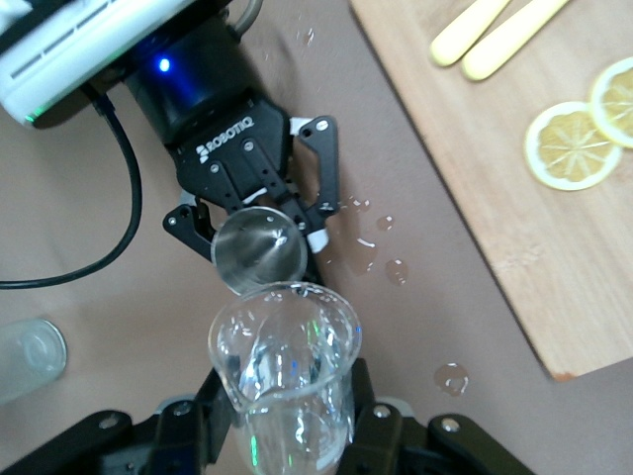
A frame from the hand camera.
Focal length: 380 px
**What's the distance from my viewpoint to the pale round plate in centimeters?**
not found

**Find a metal cup and give the pixel.**
(260, 248)

**Which one is farther, camera-wise: the spot at (281, 235) or the spot at (393, 150)?**
the spot at (393, 150)

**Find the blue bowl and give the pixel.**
no blue bowl in view

